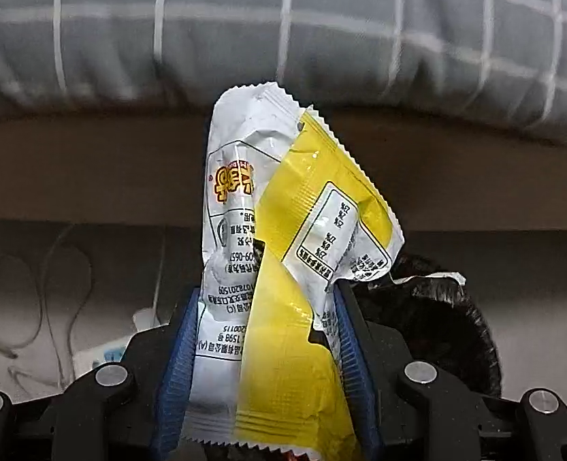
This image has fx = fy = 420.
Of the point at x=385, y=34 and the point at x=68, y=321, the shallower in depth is the point at x=385, y=34.
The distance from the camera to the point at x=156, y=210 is 33.1 centimeters.
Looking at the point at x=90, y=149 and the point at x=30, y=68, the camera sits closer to the point at x=30, y=68.
